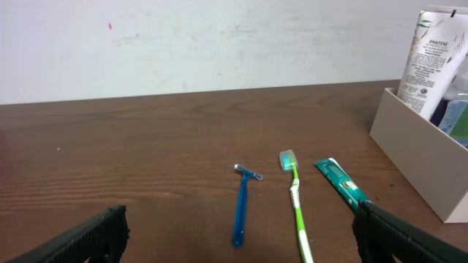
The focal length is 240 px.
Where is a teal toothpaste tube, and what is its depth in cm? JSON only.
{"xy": [352, 193], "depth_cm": 29.7}
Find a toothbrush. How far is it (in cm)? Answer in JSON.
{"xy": [288, 161], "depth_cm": 35.9}
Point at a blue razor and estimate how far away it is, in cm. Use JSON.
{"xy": [249, 174], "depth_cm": 34.9}
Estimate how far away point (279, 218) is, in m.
0.290
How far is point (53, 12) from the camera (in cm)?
48.4
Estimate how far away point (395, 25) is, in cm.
56.3
